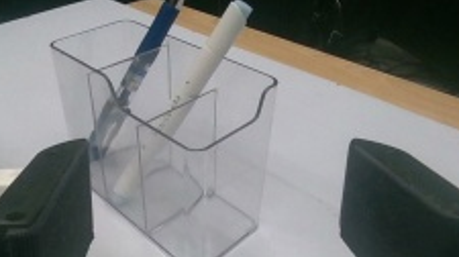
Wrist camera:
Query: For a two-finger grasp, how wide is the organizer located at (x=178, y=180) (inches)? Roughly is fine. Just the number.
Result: 5
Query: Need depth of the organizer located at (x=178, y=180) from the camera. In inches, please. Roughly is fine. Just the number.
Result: 9
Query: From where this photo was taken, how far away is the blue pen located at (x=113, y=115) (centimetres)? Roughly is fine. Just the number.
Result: 24
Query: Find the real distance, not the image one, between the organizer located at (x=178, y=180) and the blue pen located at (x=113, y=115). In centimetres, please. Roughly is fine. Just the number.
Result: 5
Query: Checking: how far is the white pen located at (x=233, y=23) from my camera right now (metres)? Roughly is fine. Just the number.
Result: 0.23
